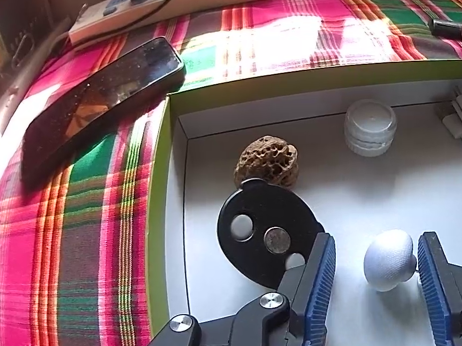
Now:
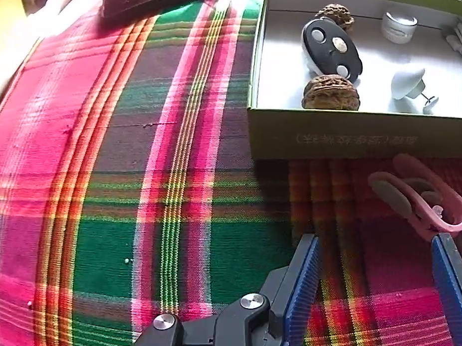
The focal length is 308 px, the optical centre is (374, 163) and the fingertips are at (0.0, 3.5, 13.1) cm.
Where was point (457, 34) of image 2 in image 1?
[457, 111]
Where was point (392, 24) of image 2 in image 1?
[360, 135]
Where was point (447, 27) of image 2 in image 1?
[442, 100]
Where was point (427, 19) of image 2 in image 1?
[412, 95]
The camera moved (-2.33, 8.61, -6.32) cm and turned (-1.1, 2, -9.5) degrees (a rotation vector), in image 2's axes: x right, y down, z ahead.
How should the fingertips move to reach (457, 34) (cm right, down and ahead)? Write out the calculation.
Match in image 1: (457, 111)
Lens distortion: too large to triangulate
Depth by eye ~ 24.6 cm
Right of the camera ~ 7.2 cm
Down from the camera ~ -11.3 cm
From the fingertips = (right, down, depth) - fingertips = (7.2, -11.3, 24.6) - (0.0, 3.5, 13.1) = (7.2, -14.8, 11.5) cm
If I closed now, would that point be between the fingertips? no
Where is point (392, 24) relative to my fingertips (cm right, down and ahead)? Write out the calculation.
Match in image 1: (360, 135)
Lens distortion: too large to triangulate
Depth by eye ~ 21.5 cm
Right of the camera ~ 1.3 cm
Down from the camera ~ -10.4 cm
From the fingertips = (right, down, depth) - fingertips = (1.3, -10.4, 21.5) - (0.0, 3.5, 13.1) = (1.3, -13.9, 8.4) cm
If I closed now, would that point be between the fingertips? no
